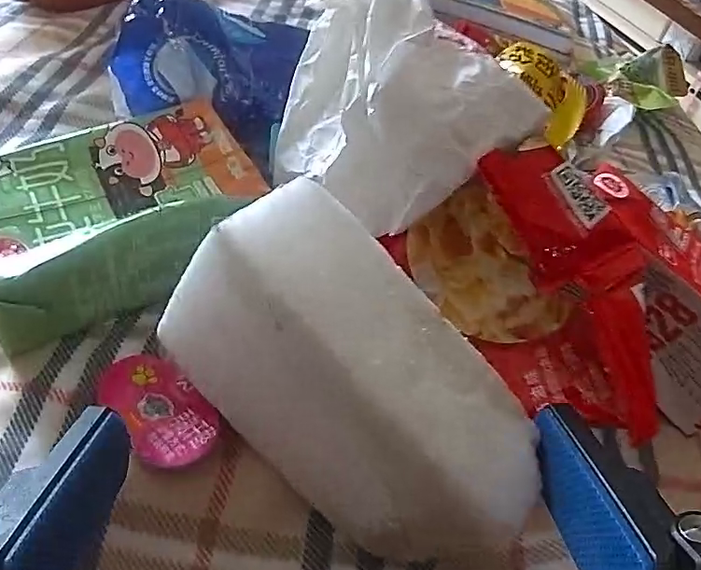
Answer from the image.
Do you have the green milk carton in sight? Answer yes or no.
Yes.
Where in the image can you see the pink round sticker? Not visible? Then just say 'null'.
(162, 412)
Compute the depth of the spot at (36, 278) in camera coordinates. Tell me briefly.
126 millimetres.
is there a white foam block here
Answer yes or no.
Yes.
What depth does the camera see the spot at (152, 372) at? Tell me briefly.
It's 139 millimetres away.
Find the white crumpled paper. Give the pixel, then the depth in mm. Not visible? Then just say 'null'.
(389, 100), 123 millimetres
